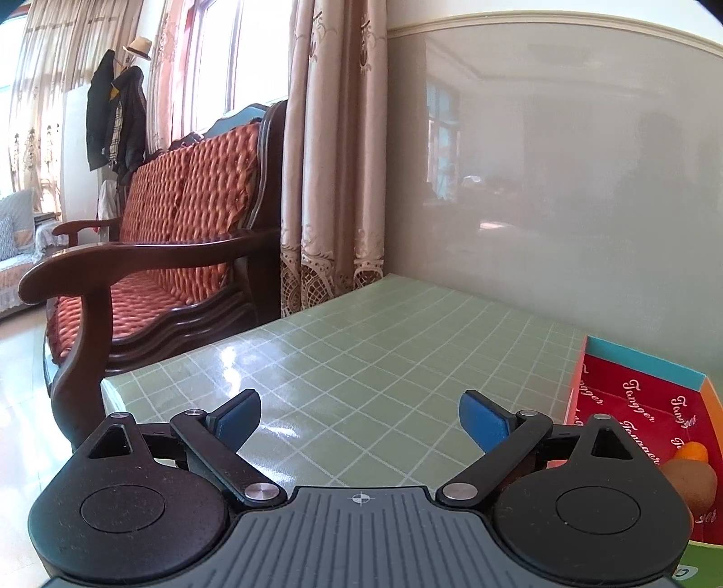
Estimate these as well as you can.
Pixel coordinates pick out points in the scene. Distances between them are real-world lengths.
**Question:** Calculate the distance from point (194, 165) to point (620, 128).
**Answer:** 114.2 cm

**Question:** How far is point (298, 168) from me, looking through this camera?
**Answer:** 59.4 cm

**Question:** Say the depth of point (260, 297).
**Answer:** 75.0 cm

